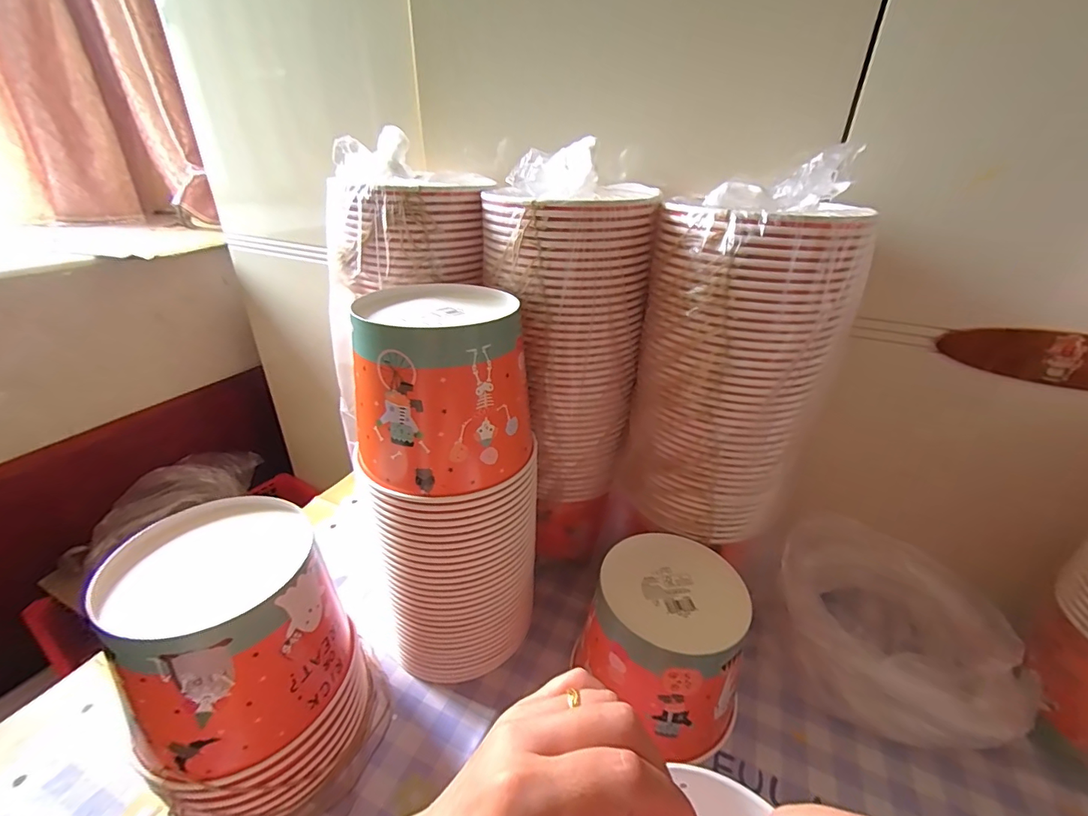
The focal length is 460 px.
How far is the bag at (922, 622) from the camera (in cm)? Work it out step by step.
Edges: (780, 589), (1041, 705)
True size: about 28.0 cm
Size in the image = sqrt((1041 - 780)^2 + (705 - 589)^2) = 286 px
Depth = focal length * true size / size in the image = 460 * 28.0 / 286 = 45.0 cm
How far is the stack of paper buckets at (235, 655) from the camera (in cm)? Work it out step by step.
Edges: (185, 509), (313, 815)
True size: about 26.5 cm
Size in the image = sqrt((313 - 185)^2 + (815 - 509)^2) = 332 px
Depth = focal length * true size / size in the image = 460 * 26.5 / 332 = 36.7 cm
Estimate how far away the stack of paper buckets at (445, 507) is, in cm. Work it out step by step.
Edges: (440, 284), (453, 684)
True size: about 37.5 cm
Size in the image = sqrt((453 - 440)^2 + (684 - 284)^2) = 400 px
Depth = focal length * true size / size in the image = 460 * 37.5 / 400 = 43.1 cm
